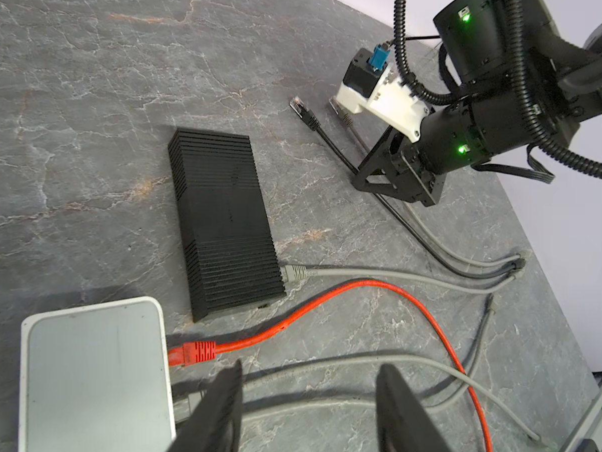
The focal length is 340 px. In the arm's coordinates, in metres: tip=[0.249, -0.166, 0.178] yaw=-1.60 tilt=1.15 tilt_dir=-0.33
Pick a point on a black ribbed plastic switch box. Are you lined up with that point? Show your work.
Black ribbed plastic switch box: at (222, 215)
Spot straight below the gripper: (158, 416)
Error right in the picture ≈ 0.018 m
Error up in the picture ≈ 0.126 m
Picture right, in the arm's axes = (cos(yaw), sin(yaw)) = (cos(-1.60), sin(-1.60)) = (-0.029, -1.000)
Picture up, in the arm's axes = (-sin(yaw), cos(yaw)) = (1.000, -0.029)
Move = error right × picture right + error up × picture up = 0.018 × (-0.029, -1.000) + 0.126 × (1.000, -0.029) = (0.125, -0.022) m
Target = tip + move = (0.249, -0.166) + (0.125, -0.022) = (0.374, -0.188) m
Distance to move = √(0.125² + (-0.022)²) = 0.127 m
Lined up (within 0.02 m)? 0.127 ≥ 0.02, so no
